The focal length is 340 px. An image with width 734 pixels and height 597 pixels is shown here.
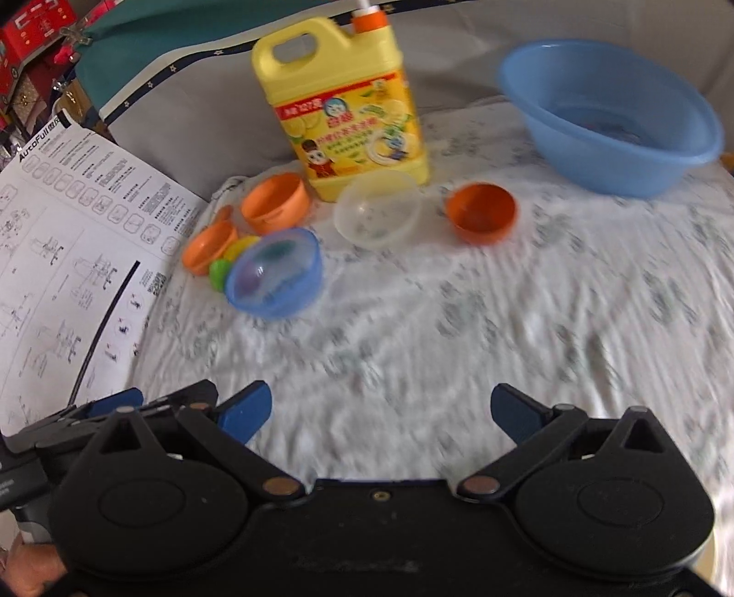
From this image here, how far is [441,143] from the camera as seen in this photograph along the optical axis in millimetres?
402

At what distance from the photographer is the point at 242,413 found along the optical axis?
0.104m

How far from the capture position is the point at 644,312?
223 millimetres

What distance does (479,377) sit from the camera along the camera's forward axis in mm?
246

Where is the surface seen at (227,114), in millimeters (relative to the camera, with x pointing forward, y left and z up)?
(474, 260, 320)

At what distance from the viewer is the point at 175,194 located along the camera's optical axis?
0.590 metres

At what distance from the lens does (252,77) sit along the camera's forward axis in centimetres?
41.6

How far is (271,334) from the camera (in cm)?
32.9

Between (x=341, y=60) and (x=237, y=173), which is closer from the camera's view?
(x=341, y=60)

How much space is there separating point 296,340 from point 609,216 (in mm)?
338

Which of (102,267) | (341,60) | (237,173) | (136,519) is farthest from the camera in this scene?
(237,173)

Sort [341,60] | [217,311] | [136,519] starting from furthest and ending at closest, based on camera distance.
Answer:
[217,311]
[341,60]
[136,519]

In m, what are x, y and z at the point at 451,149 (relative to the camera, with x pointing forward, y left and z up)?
(0.399, -0.091, 0.195)

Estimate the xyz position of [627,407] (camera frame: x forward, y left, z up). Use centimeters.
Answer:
(19.1, -17.9, -7.5)

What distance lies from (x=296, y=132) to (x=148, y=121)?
1.413ft

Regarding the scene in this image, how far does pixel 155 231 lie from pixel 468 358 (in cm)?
58.3

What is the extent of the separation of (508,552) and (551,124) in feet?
1.033

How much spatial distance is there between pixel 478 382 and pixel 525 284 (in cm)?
9.6

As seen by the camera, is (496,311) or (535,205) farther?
(535,205)

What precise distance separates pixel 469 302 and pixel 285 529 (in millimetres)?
258

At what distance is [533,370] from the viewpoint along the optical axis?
0.768 ft

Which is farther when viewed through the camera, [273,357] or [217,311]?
[217,311]

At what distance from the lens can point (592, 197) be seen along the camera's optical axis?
0.984 feet
